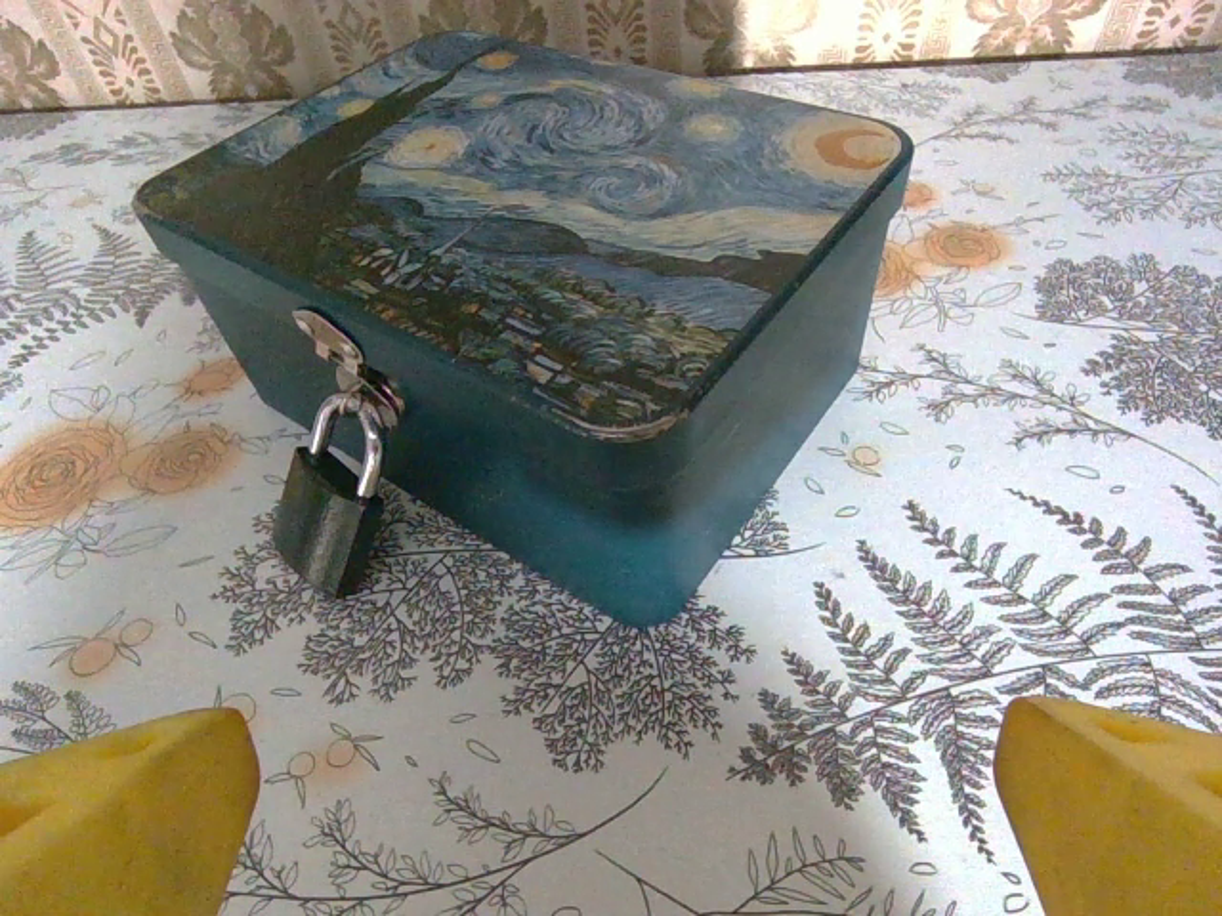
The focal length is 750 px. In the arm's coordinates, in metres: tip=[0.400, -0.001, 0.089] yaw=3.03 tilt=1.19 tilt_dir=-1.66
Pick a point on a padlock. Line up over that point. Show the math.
Padlock: pixel (329, 514)
Where the gripper would land: (652, 890)
Offset right in the picture ≈ -0.075 m
Offset up in the picture ≈ 0.080 m
Picture right, in the arm's axes = (cos(yaw), sin(yaw)) = (cos(3.03), sin(3.03)) = (-0.994, 0.111)
Picture up, in the arm's axes = (-sin(yaw), cos(yaw)) = (-0.111, -0.994)
Move = offset right * picture right + offset up * picture up = -0.075 * (-0.994, 0.111) + 0.080 * (-0.111, -0.994) = (0.066, -0.088) m
Goal = tip + move = (0.400, -0.001) + (0.066, -0.088) = (0.466, -0.089) m
Distance to move = sqrt(0.066^2 + (-0.088)^2) = 0.110 m
Lined up before the move (within 0.02 m)? 0.110 >= 0.02, so no
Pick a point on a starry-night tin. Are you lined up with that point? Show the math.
Starry-night tin: pixel (604, 268)
Where the gripper would land: (652, 890)
Offset right in the picture ≈ -0.001 m
Offset up in the picture ≈ 0.100 m
Picture right, in the arm's axes = (cos(yaw), sin(yaw)) = (cos(3.03), sin(3.03)) = (-0.994, 0.111)
Picture up, in the arm's axes = (-sin(yaw), cos(yaw)) = (-0.111, -0.994)
Move = offset right * picture right + offset up * picture up = -0.001 * (-0.994, 0.111) + 0.100 * (-0.111, -0.994) = (-0.010, -0.100) m
Goal = tip + move = (0.400, -0.001) + (-0.010, -0.100) = (0.390, -0.101) m
Distance to move = sqrt((-0.010)^2 + (-0.100)^2) = 0.100 m
Lined up (within 0.02 m)? 0.100 >= 0.02, so no
